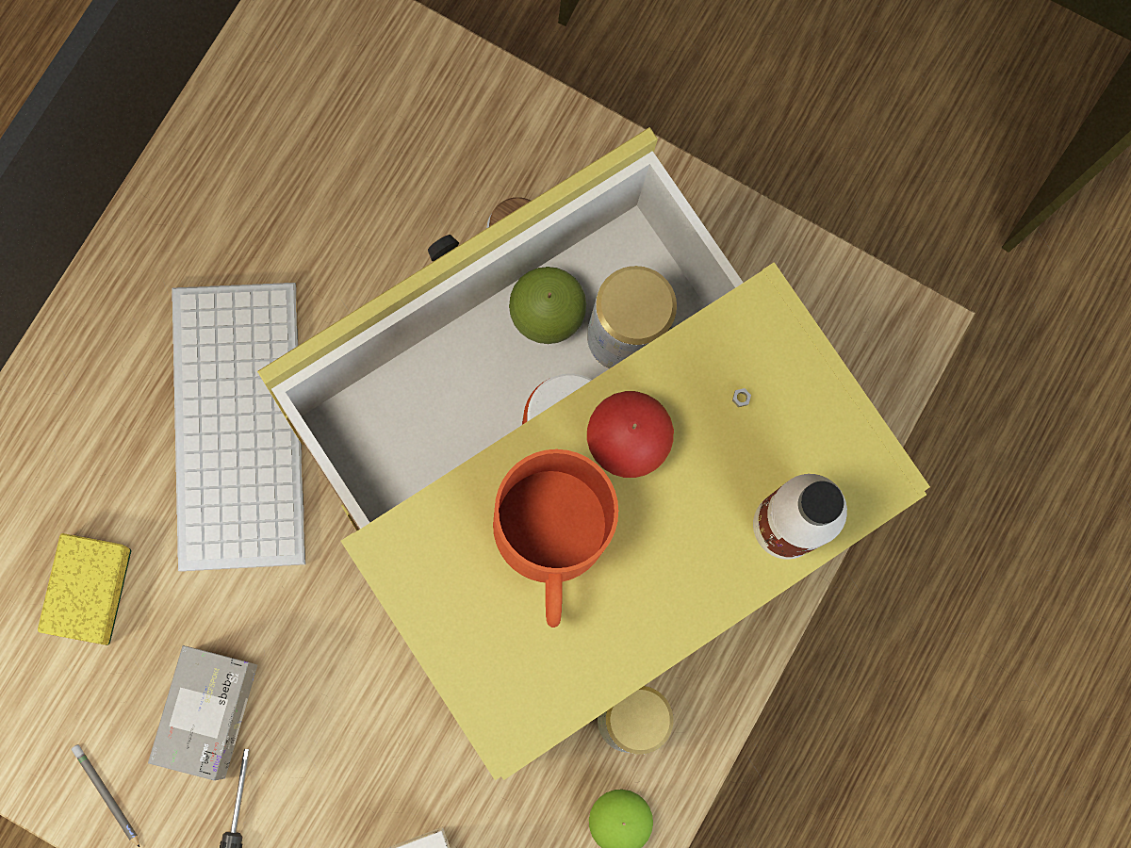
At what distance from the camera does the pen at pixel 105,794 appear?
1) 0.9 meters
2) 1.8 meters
2)
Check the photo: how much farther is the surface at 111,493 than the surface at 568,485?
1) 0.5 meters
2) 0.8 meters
1)
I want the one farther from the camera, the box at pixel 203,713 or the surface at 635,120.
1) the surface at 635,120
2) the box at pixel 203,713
1)
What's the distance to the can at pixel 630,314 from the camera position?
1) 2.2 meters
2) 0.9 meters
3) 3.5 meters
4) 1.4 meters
4)
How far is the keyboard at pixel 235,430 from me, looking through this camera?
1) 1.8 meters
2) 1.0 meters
1)
